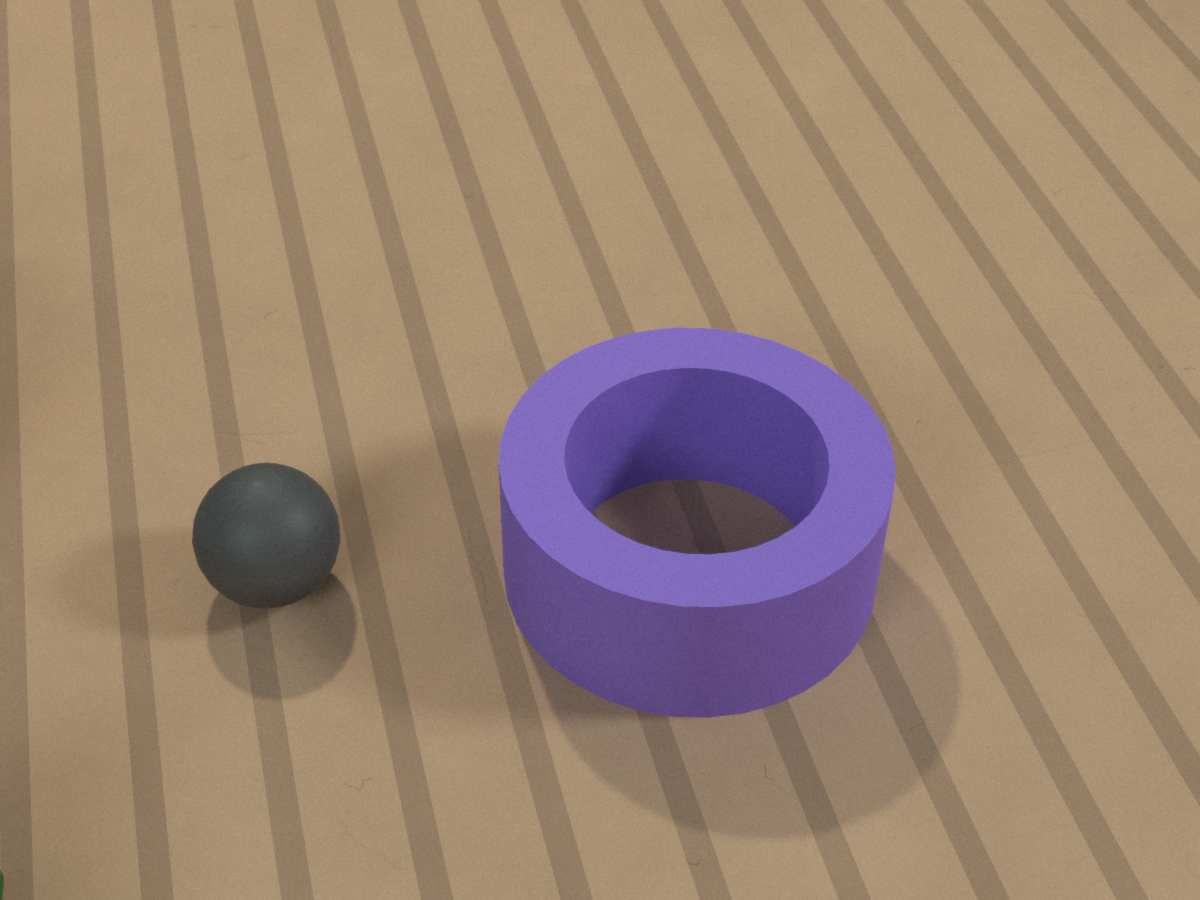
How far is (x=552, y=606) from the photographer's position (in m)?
0.49

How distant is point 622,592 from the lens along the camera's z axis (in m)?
0.46

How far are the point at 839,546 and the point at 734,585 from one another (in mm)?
33

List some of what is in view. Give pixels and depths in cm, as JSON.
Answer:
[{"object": "ball", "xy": [266, 535], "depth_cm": 49.2}]

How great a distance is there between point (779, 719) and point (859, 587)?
44mm

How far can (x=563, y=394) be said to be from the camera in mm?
519

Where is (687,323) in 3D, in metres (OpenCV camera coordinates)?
(0.031, -0.045, 0.617)

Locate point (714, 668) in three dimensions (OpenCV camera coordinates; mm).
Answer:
(31, 60, 479)

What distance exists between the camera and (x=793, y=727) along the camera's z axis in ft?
1.61

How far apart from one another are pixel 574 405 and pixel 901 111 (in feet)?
0.88

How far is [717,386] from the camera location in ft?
1.75

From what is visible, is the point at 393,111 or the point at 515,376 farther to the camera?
the point at 393,111

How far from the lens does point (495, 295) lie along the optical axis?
2.057 ft

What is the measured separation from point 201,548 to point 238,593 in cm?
1.7

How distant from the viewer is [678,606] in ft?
1.51

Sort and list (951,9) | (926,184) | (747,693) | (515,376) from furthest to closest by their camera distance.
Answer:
(951,9), (926,184), (515,376), (747,693)

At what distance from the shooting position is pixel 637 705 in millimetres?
494

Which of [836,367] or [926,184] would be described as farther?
[926,184]
